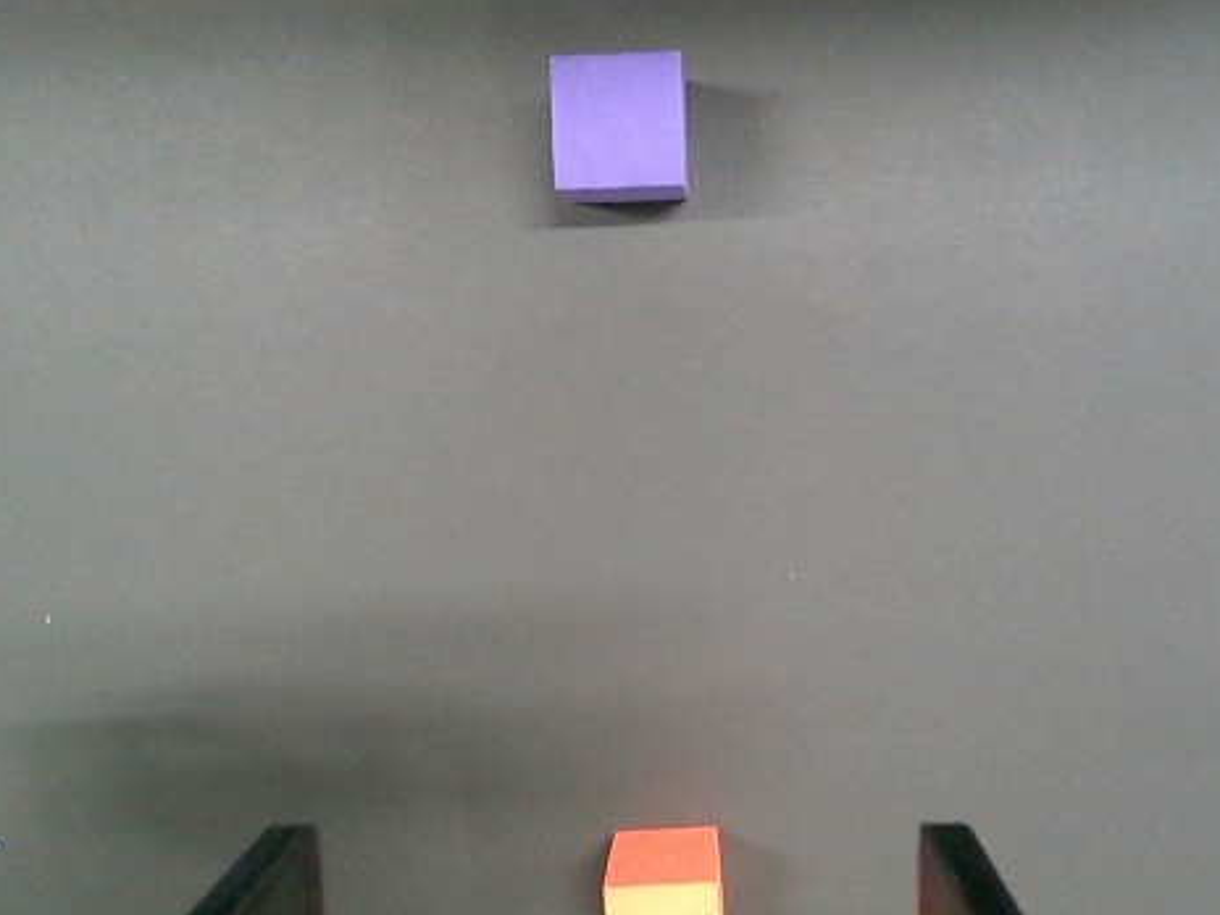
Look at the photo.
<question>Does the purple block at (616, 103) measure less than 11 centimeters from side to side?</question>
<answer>yep</answer>
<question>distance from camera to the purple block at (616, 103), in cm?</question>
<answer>47.1 centimeters</answer>
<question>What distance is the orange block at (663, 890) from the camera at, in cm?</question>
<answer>54.3 centimeters</answer>
